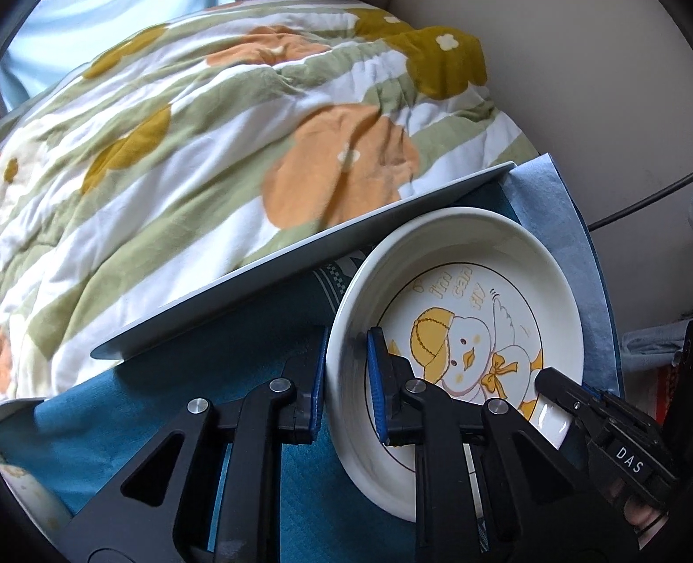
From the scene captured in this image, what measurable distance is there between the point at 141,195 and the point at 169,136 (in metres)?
0.105

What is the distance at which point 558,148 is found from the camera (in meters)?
0.541

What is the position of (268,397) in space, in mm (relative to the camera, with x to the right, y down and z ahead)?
(-23, 35, 74)

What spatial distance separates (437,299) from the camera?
0.495 ft

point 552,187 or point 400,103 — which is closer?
point 552,187

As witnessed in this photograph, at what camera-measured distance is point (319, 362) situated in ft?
0.318

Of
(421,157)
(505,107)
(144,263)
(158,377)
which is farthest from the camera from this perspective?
(505,107)

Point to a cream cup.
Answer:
(22,494)

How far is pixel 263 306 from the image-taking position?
0.132m

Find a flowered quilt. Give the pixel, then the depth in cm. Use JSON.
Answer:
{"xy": [216, 150], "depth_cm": 33.6}

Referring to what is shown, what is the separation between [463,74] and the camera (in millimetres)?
454

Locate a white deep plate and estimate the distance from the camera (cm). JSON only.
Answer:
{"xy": [471, 260], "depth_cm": 15.7}

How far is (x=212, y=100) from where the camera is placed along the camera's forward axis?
32.3 centimetres

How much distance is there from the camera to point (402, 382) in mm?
86

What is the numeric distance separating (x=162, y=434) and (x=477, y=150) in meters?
0.610

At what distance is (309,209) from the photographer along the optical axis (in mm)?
365

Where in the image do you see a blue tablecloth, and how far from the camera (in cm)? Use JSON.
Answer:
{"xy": [136, 411], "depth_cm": 10.2}

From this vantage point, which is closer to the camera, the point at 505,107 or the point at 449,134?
the point at 449,134

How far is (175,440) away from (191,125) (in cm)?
43.4

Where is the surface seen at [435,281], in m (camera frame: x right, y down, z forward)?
(0.052, 0.001, 0.152)

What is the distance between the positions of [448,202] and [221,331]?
152 mm
